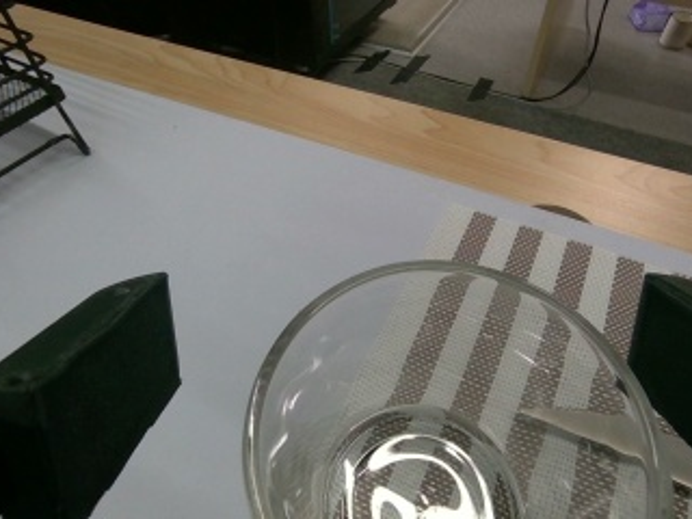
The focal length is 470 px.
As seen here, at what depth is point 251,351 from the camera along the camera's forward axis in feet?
0.621

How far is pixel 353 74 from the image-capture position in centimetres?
151.8

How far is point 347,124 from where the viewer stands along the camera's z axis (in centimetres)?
31.3

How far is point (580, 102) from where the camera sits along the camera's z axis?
54.11 inches

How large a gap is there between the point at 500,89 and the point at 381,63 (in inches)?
15.65

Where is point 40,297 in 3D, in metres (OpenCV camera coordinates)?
(-0.135, 0.017, 0.212)

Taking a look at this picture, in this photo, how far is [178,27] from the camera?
149.0 centimetres

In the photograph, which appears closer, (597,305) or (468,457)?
(468,457)

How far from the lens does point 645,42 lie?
1.577m

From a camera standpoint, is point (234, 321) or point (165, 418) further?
point (234, 321)

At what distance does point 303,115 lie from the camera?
12.72 inches

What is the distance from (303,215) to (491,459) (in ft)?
0.455

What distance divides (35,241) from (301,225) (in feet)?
0.425

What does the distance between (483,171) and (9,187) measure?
26.5 cm

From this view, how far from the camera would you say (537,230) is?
218 millimetres

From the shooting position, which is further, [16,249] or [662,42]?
[662,42]

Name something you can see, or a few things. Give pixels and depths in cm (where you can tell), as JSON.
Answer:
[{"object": "striped placemat", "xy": [554, 277], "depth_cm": 20.1}, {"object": "clear glass", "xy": [453, 416]}]

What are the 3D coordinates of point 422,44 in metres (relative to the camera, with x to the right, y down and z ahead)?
(0.269, -0.749, 1.621)
